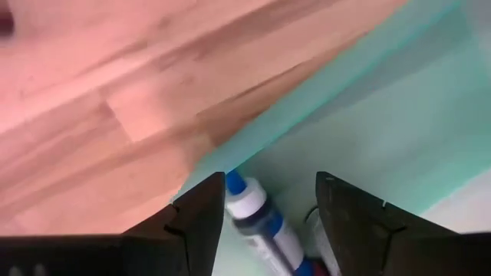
Question: need to line the fingers up with the blue nozzle, which way, left or right?
Answer: left

Question: find the forward offset of the blue nozzle from the fingertips along the gripper's pointing direction
In cm, please. Just the number.
Answer: 5.6

Question: Give the depth of the blue-tipped bottle relative to the camera. In cm, please. Just the number.
Answer: 17.5

